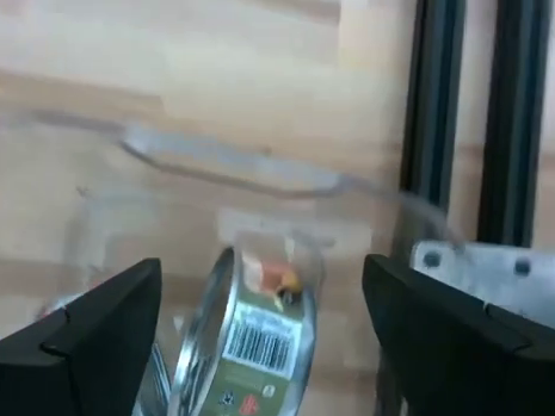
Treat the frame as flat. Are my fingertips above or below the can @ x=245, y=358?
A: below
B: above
B
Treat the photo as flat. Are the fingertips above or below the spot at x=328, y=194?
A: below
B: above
A
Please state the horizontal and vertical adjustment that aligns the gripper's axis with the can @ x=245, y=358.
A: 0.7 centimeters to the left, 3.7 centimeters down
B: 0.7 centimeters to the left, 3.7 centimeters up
A
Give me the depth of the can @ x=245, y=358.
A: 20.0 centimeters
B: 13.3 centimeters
B
